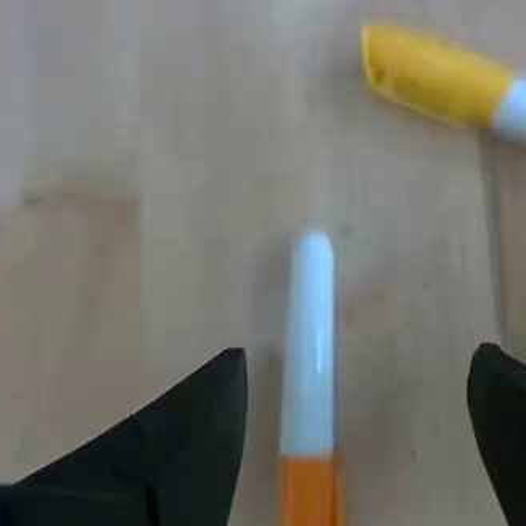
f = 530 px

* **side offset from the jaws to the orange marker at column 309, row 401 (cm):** 1.2 to the left
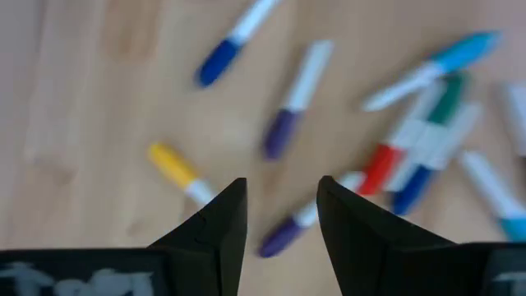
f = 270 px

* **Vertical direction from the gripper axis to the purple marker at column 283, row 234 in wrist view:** down
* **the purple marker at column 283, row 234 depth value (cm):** 18.2
